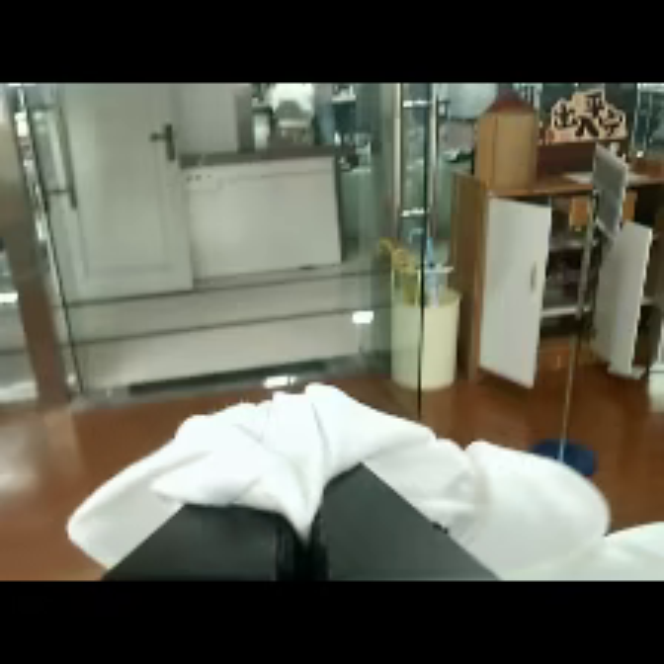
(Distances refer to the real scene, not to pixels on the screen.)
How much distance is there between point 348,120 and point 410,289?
88.1 cm

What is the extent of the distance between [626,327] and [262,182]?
191.1 cm

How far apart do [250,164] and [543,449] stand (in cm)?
186.5

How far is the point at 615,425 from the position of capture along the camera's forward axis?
320.5cm

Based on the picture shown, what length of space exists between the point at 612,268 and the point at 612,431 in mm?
831

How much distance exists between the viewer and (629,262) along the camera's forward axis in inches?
131.77

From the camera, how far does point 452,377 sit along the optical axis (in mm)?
3741

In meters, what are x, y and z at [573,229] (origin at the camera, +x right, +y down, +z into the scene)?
(1.251, -0.537, 3.364)

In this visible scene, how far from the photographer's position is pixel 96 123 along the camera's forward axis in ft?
10.44

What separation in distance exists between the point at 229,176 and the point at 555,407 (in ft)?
6.28

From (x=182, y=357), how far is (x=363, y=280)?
1.02 meters

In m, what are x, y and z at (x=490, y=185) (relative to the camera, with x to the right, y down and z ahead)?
(0.849, -0.739, 3.328)

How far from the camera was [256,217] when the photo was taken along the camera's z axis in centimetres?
350.5

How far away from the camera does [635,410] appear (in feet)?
10.89

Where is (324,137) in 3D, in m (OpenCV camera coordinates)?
(0.074, -0.976, 3.380)

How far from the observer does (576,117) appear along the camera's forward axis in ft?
10.89

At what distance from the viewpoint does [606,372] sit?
145.35 inches

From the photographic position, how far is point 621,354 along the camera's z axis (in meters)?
3.57
